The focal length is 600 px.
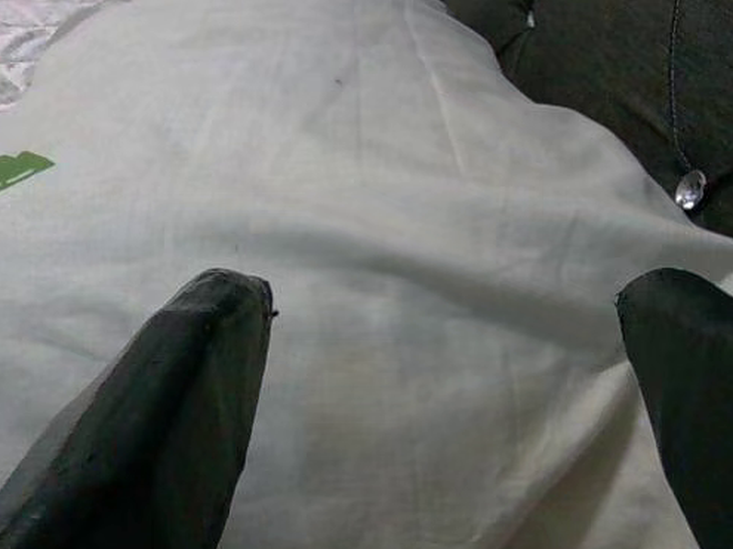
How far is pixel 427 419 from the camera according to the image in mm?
181

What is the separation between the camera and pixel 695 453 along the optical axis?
7.9 centimetres

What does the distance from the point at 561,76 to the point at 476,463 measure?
282mm

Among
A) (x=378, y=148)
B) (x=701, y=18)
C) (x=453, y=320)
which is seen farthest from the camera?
(x=701, y=18)

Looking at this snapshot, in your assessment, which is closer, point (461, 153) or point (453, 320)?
point (453, 320)

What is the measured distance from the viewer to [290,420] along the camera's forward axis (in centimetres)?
17.8

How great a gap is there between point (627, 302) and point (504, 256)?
0.083 meters

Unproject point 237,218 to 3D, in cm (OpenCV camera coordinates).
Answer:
(-4.0, -1.8, 19.1)

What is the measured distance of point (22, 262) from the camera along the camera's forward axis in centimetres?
19.0

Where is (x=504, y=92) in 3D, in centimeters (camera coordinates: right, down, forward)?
(6.6, -8.7, 28.1)

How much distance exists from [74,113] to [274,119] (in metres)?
0.084

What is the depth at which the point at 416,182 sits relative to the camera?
199 millimetres

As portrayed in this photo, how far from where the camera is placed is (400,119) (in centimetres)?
23.0

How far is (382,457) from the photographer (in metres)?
0.181

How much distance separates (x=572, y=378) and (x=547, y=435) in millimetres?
20

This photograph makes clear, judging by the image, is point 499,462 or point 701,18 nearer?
point 499,462

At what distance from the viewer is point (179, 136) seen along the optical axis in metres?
0.218

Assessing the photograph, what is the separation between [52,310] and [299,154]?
90 mm

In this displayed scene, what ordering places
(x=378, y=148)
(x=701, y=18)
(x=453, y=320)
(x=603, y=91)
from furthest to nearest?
(x=603, y=91) → (x=701, y=18) → (x=378, y=148) → (x=453, y=320)

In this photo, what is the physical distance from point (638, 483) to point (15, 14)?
78.3cm

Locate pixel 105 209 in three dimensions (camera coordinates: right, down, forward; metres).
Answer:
(-0.083, -0.021, 0.197)

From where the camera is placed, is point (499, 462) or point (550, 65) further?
point (550, 65)

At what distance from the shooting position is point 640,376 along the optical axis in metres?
0.098
